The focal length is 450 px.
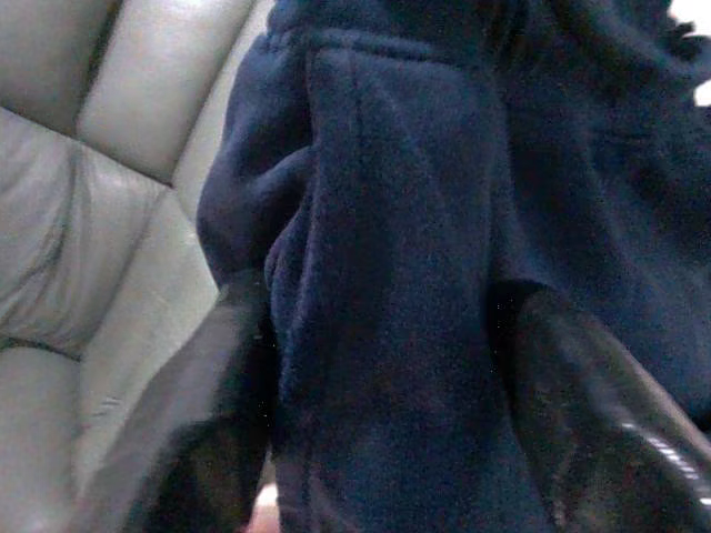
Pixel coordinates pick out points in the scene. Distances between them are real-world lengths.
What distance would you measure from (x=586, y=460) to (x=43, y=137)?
1111mm

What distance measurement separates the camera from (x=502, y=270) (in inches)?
3.75

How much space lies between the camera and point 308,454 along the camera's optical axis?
0.252 feet

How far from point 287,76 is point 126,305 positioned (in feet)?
3.074

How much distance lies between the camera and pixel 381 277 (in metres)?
0.075

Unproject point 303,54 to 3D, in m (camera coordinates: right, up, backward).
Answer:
(-0.010, 0.037, -0.077)

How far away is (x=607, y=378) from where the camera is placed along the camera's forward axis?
0.201ft

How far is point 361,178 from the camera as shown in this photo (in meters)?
0.073

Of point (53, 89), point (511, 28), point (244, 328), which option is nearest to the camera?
point (244, 328)

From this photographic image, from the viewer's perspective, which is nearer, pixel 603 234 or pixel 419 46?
pixel 419 46

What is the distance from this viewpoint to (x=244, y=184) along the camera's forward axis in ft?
0.290

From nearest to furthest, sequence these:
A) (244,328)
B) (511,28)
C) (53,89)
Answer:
(244,328), (511,28), (53,89)

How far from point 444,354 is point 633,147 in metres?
0.090

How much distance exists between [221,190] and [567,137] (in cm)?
8.4

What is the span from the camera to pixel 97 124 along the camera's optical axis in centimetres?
90.9

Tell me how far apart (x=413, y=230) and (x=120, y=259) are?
3.331ft

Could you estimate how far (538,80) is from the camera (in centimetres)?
10.5

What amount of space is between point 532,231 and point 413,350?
4.9 centimetres

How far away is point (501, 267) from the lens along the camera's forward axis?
9.5 cm

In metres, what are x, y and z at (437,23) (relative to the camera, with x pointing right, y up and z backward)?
(0.014, 0.045, -0.082)

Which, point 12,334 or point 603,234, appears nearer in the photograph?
point 603,234

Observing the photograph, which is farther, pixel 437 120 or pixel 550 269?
pixel 550 269

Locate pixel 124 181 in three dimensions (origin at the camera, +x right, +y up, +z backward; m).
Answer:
(-0.493, 0.177, -0.937)
